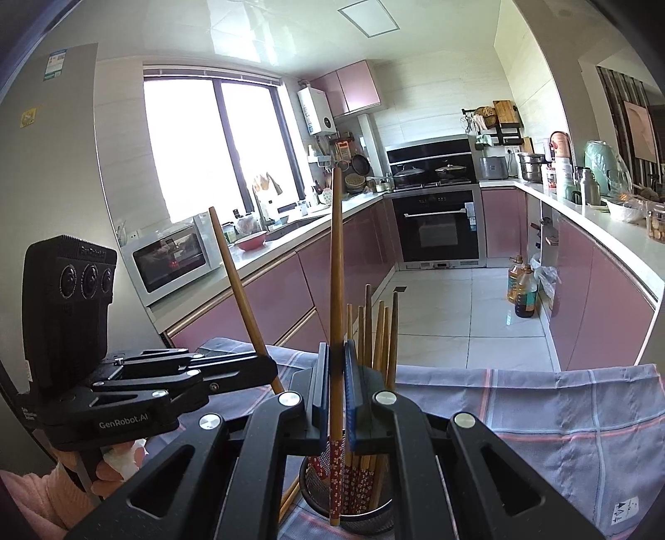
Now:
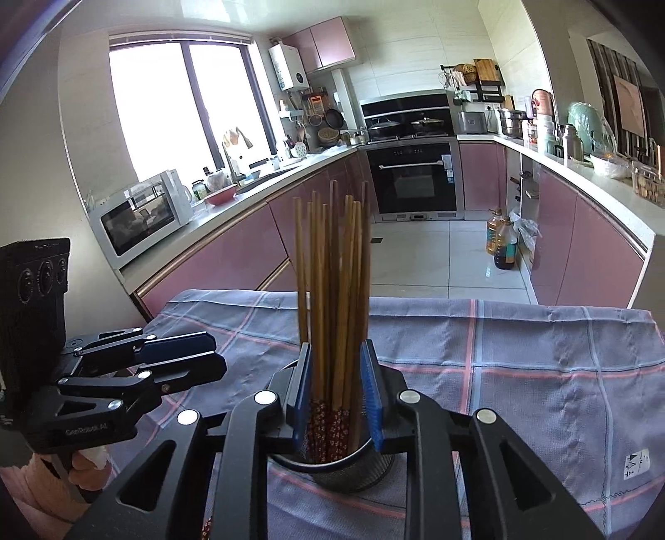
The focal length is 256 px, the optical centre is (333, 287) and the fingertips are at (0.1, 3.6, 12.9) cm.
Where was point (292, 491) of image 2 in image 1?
[318, 532]
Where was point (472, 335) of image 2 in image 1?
[485, 404]
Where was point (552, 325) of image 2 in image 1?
[558, 391]
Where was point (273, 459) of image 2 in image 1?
[304, 503]
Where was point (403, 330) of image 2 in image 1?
[425, 397]
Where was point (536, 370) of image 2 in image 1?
[538, 434]
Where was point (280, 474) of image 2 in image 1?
[308, 518]
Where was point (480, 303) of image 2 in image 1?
[495, 372]
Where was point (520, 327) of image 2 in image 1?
[528, 395]
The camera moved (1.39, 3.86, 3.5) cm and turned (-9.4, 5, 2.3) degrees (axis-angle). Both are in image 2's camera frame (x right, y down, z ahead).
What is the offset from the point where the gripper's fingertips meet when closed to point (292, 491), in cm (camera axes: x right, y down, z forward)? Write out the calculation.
Same point in image 1: (318, 532)
Lens distortion: too large to triangulate
Depth by eye ≈ 16.9 cm
Right of the camera ≈ -3.6 cm
Down from the camera ≈ 17.8 cm
Offset = (right, down, depth) - fingertips = (-3.6, 17.8, 16.9) - (0.1, 3.6, 12.9) = (-3.7, 14.2, 4.0) cm
Between the fingers? no
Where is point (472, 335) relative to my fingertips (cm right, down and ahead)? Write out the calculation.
Same point in image 1: (485, 404)
Lens distortion: too large to triangulate
Depth by eye ≈ 25.0 cm
Right of the camera ≈ 15.4 cm
Down from the camera ≈ 5.3 cm
Offset = (right, down, depth) - fingertips = (15.4, 5.3, 25.0) - (0.1, 3.6, 12.9) = (15.3, 1.7, 12.1) cm
Between the fingers? no
